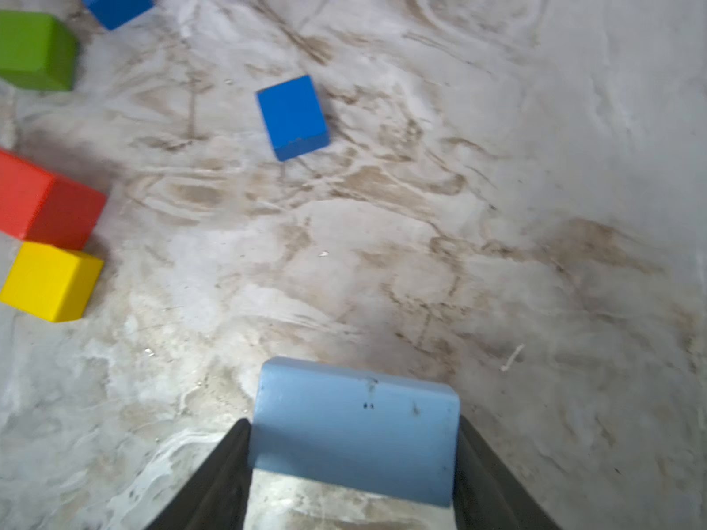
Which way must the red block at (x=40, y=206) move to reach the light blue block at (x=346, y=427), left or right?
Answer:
right
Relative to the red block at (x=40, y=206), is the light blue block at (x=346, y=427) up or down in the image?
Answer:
down
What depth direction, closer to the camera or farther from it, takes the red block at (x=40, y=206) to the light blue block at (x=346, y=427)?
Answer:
closer
